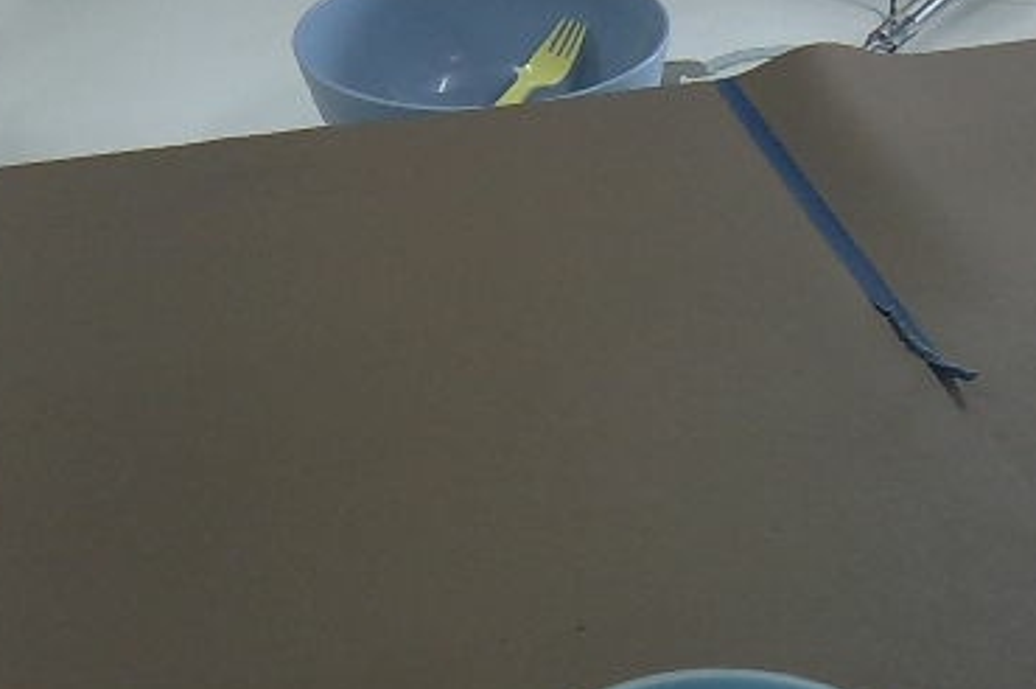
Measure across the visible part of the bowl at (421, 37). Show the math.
Actual span ≈ 19.7 cm
Edge pixels: (295, 55), (665, 9)
Span in the image = √((665 - 295)² + (55 - 9)²) = 373 px
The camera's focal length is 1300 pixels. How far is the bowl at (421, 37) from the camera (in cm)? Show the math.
Depth = focal length · actual span / span in the image = 1300 · 19.7 / 373 = 68.7 cm
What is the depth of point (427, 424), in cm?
42.3
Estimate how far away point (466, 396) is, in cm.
43.5
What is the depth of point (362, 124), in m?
0.582
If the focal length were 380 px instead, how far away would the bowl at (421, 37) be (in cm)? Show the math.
Depth = focal length · actual span / span in the image = 380 · 19.7 / 373 = 20.1 cm
